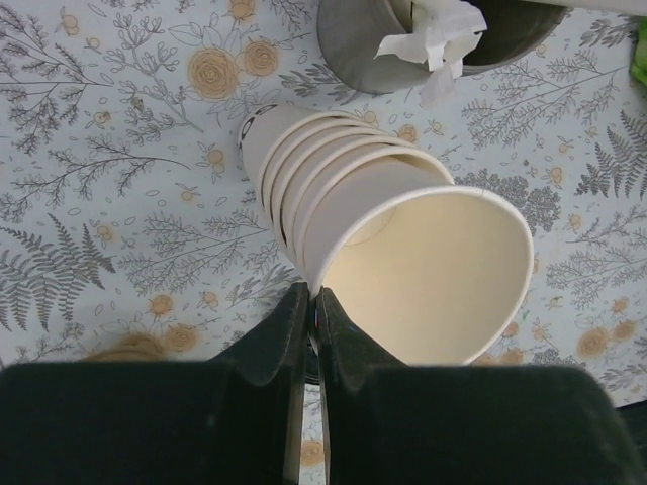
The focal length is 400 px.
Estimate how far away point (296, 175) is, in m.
0.18
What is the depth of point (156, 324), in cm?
37.5
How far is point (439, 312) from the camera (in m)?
0.19
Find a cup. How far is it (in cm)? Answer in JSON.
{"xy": [435, 283], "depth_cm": 19.2}
